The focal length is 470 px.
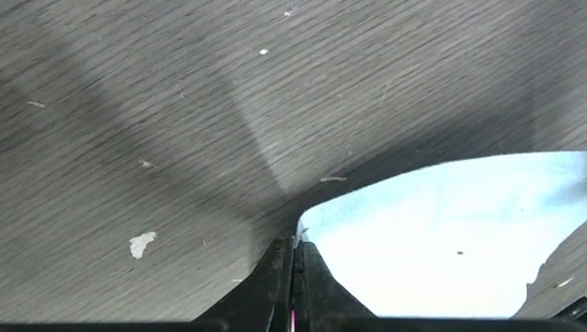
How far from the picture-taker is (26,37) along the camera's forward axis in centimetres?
10.5

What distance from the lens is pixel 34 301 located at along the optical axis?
0.135 meters

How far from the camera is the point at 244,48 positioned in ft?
0.412

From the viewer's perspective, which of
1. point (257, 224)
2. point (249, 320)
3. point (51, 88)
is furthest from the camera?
point (257, 224)

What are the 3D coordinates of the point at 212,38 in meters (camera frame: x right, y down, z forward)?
(-0.021, -0.033, 0.121)

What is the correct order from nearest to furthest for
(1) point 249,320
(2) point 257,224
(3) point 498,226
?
1. (1) point 249,320
2. (2) point 257,224
3. (3) point 498,226

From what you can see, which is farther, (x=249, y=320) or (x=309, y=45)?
(x=309, y=45)

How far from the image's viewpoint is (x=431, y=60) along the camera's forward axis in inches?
5.93

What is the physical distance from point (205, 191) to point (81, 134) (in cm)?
3.8

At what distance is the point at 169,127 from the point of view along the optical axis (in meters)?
0.127

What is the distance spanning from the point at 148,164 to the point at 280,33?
51 mm

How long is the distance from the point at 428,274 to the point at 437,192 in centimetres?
4.4

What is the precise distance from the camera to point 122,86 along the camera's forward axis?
0.387 feet

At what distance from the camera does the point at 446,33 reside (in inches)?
5.82

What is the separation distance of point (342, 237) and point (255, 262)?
0.104 feet

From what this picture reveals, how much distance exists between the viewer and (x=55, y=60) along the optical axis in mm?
110

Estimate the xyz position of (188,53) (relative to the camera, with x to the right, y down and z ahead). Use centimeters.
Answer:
(-2.7, -2.9, 12.0)

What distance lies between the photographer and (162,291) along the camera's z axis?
15.2 centimetres

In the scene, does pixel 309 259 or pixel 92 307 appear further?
pixel 92 307

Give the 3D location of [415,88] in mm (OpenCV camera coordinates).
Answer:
(40, -25, 153)

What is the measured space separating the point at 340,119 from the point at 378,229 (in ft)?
0.148
